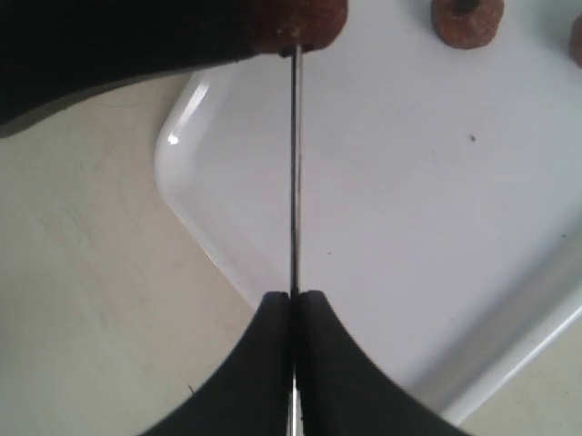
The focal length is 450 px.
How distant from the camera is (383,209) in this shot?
0.188 meters

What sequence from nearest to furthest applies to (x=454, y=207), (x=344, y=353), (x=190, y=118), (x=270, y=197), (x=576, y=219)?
(x=344, y=353) < (x=576, y=219) < (x=454, y=207) < (x=270, y=197) < (x=190, y=118)

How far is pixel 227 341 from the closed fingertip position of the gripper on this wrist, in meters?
0.123

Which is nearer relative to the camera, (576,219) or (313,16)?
(313,16)

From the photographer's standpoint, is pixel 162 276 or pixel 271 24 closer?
pixel 271 24

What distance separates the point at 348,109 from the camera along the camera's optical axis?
0.646 ft

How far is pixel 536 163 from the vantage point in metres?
0.160

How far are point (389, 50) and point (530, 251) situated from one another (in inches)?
3.77

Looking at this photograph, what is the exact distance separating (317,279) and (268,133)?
0.244 feet

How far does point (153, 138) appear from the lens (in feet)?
0.866

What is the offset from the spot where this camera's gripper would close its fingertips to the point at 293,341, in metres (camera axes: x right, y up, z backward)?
(-0.001, 0.001, 0.017)

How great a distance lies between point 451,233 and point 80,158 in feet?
0.792

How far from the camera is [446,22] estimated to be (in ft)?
0.521

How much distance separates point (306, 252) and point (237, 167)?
2.27 inches

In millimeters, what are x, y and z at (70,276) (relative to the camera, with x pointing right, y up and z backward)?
(-147, -51, -303)

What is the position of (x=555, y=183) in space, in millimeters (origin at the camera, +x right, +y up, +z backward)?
(92, 6, -156)

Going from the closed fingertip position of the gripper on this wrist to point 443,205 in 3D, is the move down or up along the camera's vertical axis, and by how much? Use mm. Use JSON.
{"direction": "up", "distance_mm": 32}

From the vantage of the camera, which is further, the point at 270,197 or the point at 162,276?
the point at 162,276

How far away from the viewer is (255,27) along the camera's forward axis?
0.096 m

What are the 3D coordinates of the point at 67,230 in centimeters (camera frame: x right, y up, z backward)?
(-15.0, -2.0, -30.6)

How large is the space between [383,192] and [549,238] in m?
0.062

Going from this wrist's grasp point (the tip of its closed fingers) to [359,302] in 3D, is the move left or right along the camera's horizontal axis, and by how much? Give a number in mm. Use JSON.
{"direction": "right", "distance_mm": 29}

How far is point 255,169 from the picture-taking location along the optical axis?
22.3 cm

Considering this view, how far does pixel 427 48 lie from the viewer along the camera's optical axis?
0.180 meters

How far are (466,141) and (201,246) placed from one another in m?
0.140

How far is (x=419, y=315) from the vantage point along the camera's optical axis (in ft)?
0.590

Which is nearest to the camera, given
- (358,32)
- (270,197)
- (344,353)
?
(344,353)
